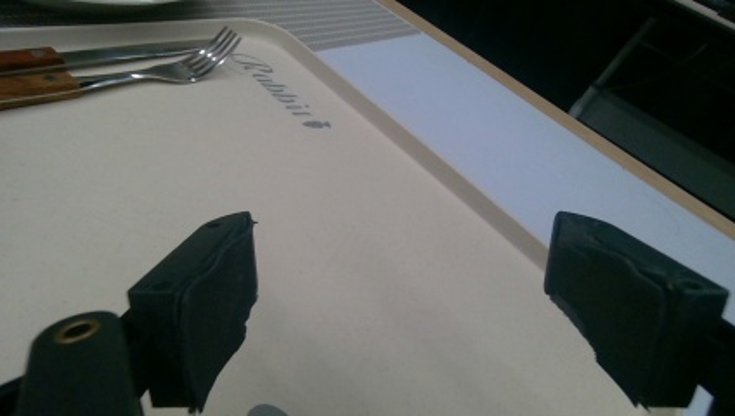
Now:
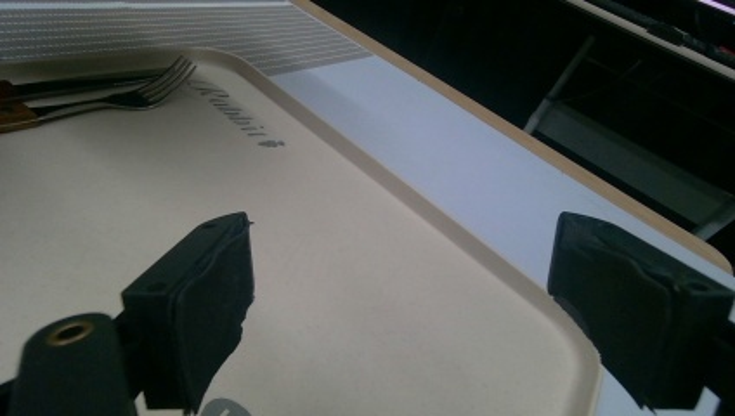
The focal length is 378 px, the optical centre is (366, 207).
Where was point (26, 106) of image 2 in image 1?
[70, 75]
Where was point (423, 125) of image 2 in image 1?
[474, 110]
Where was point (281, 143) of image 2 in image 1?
[327, 123]
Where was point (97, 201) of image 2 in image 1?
[139, 180]
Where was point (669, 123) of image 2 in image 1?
[732, 117]
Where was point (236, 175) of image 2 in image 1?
[280, 157]
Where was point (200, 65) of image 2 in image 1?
[244, 37]
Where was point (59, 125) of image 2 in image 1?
[102, 97]
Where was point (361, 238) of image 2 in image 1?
[410, 232]
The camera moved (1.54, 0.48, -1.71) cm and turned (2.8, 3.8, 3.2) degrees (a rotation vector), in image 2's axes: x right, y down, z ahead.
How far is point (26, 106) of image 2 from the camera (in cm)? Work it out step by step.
In image 1: (70, 75)
Lens distortion: small
Without the rotation = (70, 75) rotated by (-2.8, -3.8, -3.2) degrees = (25, 107)
Disparity in x = 25 - 26 = -1 px, too small to triangulate
Depth ≈ 22.1 cm
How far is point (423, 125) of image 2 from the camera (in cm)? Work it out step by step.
In image 1: (474, 110)
Lens distortion: small
Without the rotation = (474, 110) rotated by (-2.8, -3.8, -3.2) degrees = (441, 126)
Disparity in x = 441 - 423 = 18 px
Pixels from centre = 441 - 366 = 75 px
Depth = (focal length * move right - pixels from centre * move ahead) / disparity = (378 * 1.54 - 75 * (-1.71)) / 18 = (582.12 - (-128.25)) / 18 = 710.37 / 18 = 39.5 cm
